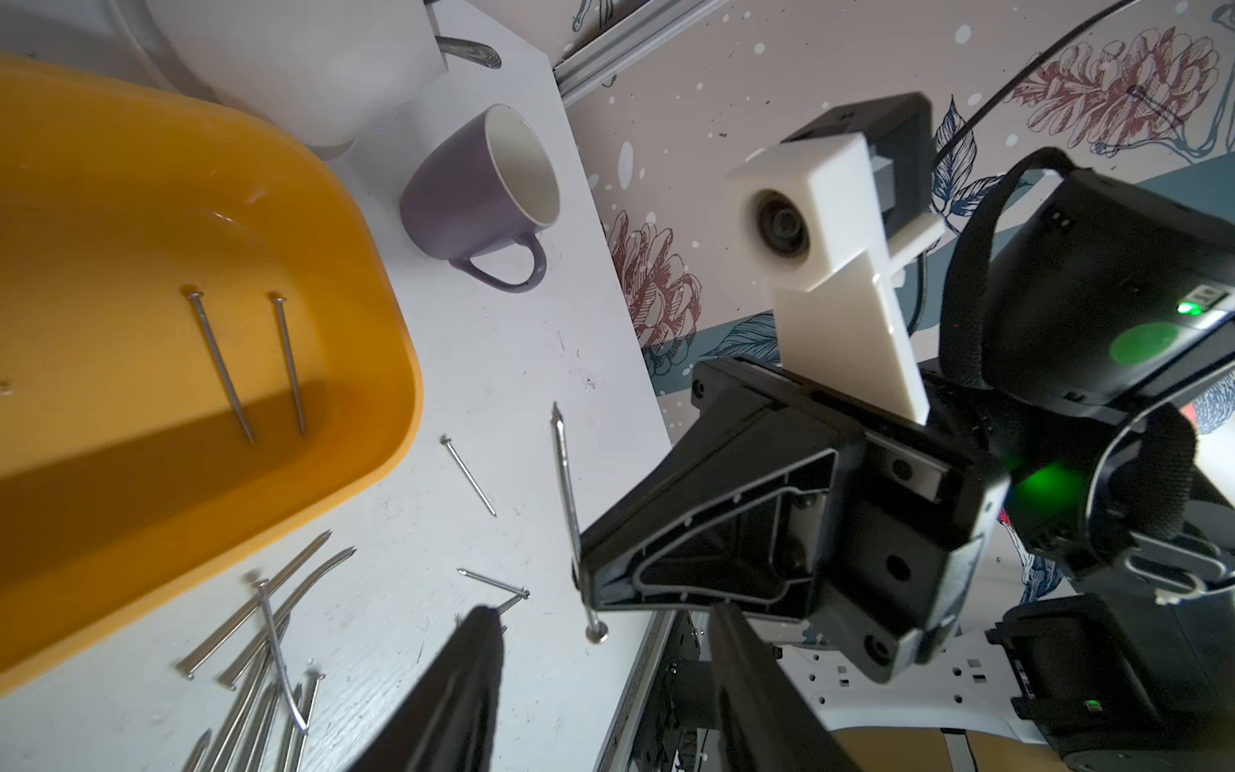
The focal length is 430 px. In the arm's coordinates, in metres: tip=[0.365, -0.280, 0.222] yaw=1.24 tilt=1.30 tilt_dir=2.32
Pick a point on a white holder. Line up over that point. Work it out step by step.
White holder: pixel (301, 59)
Where the gripper would land: (198, 641)
Gap right in the image ≈ -0.081 m (as if seen from straight overhead; perspective puts the point's pixel right of the landing spot)
Gap up in the image ≈ 0.215 m
Image right, in the arm's axes = (cos(yaw), sin(yaw)) = (cos(1.24), sin(1.24)) = (0.325, 0.946)
Image up, in the arm's axes = (-sin(yaw), cos(yaw)) = (-0.946, 0.325)
Move = gap right × image right + gap up × image up = -0.081 × (0.325, 0.946) + 0.215 × (-0.946, 0.325) = (-0.230, -0.007) m
New position = tip + move = (0.365, -0.280) + (-0.230, -0.007) = (0.135, -0.287) m
Length of the move = √((-0.230)² + (-0.007)²) = 0.230 m
Lined up before the move (within 0.02 m)? 0.230 ≥ 0.02, so no
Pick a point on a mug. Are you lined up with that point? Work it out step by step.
Mug: pixel (467, 200)
Where the gripper would land: (198, 641)
Gap right in the image ≈ 0.023 m
Gap up in the image ≈ 0.245 m
Image right, in the arm's axes = (cos(yaw), sin(yaw)) = (cos(1.24), sin(1.24)) = (0.325, 0.946)
Image up, in the arm's axes = (-sin(yaw), cos(yaw)) = (-0.946, 0.325)
Move = gap right × image right + gap up × image up = 0.023 × (0.325, 0.946) + 0.245 × (-0.946, 0.325) = (-0.224, 0.101) m
New position = tip + move = (0.365, -0.280) + (-0.224, 0.101) = (0.141, -0.179) m
Length of the move = √((-0.224)² + 0.101²) = 0.246 m
Lined up (within 0.02 m)? 0.246 ≥ 0.02, so no
